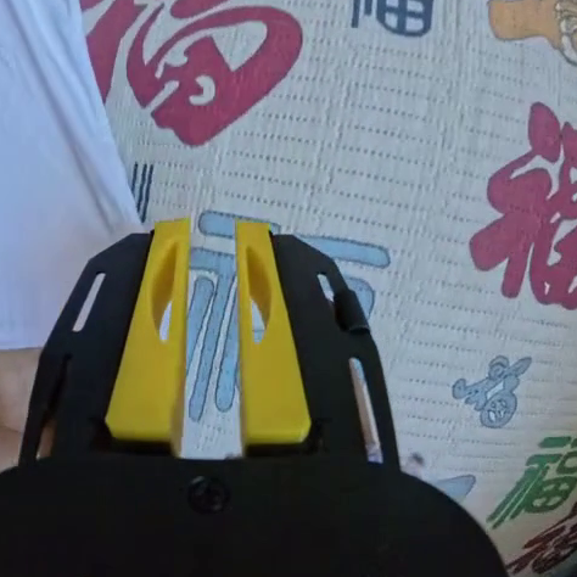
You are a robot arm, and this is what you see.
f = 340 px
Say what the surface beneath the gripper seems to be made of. It seems to be made of quilted fabric.
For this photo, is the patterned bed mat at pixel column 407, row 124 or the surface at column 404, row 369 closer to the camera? The patterned bed mat at pixel column 407, row 124.
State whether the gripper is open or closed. Slightly open
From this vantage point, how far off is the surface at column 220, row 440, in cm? About 24.8 centimetres.
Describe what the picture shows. A black gripper with yellow fingers is held over a pale quilted cloth printed with red, blue and green Chinese characters, with white fabric and a bit of skin at the left edge.
